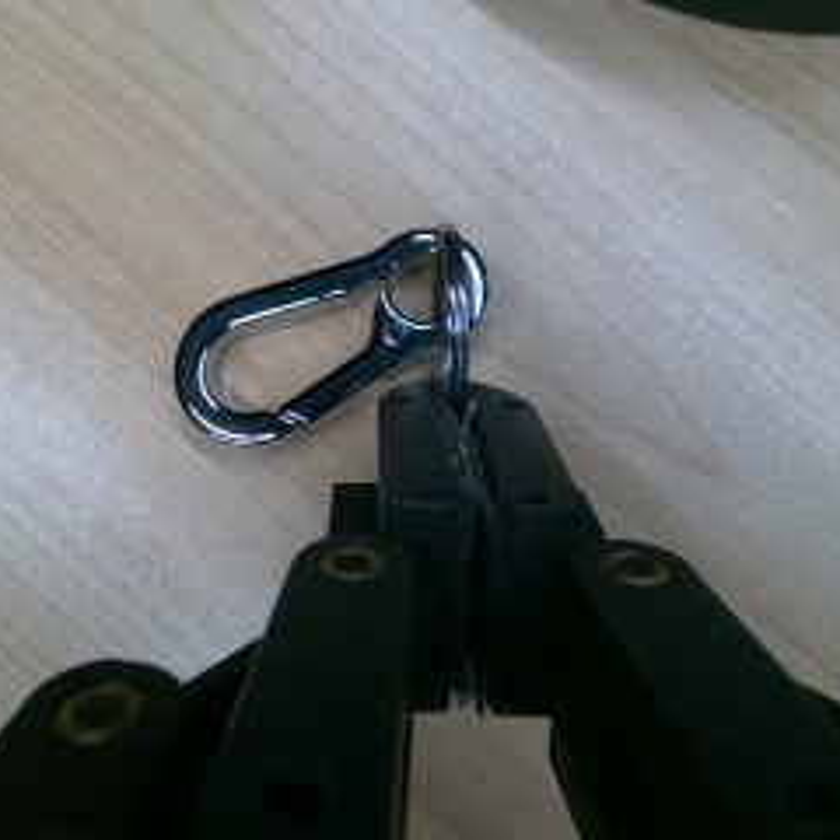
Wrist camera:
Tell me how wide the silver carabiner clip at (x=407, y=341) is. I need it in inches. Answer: That'd be about 0.8 in.
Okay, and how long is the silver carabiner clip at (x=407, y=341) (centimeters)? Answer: Looks like 4.9 cm.
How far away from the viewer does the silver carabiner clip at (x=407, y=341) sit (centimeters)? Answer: Maybe 11.0 cm.
